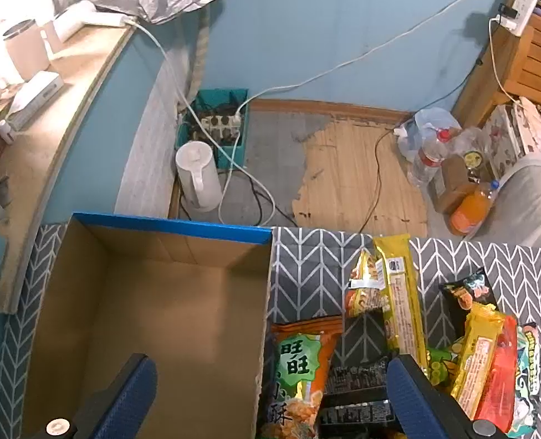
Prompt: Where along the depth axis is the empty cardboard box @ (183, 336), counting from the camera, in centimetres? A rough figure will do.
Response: 37 cm.

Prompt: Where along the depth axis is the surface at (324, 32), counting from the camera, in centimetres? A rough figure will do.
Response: 113 cm.

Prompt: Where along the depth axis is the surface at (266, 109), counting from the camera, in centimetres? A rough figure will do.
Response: 150 cm.

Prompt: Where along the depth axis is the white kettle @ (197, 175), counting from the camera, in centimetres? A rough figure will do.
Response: 103 cm.

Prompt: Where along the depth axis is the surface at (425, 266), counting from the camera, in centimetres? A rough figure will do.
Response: 41 cm.

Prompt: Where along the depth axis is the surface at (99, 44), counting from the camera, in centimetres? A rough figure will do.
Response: 63 cm.

